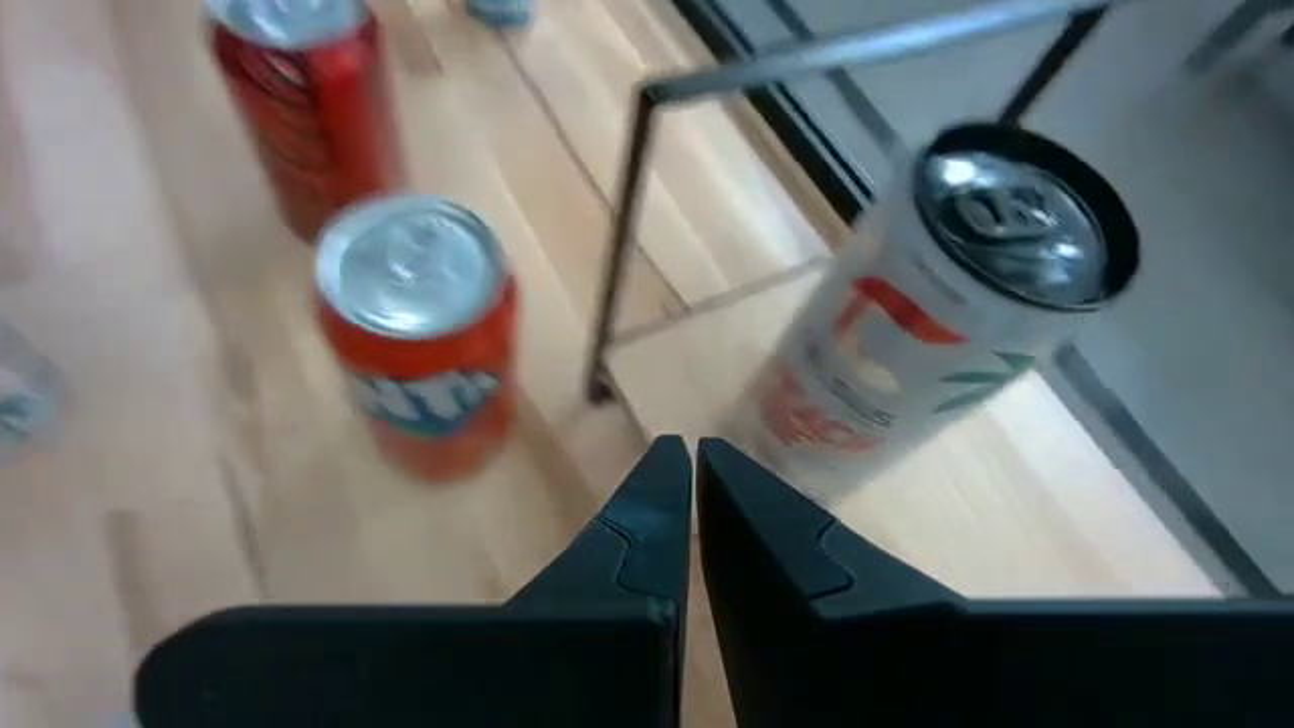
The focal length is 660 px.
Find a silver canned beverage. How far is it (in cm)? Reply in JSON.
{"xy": [991, 253], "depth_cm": 14.0}
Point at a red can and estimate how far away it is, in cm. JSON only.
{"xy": [298, 49], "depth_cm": 24.1}
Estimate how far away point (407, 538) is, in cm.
27.9
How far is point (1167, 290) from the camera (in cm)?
167.4
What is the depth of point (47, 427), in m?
0.272
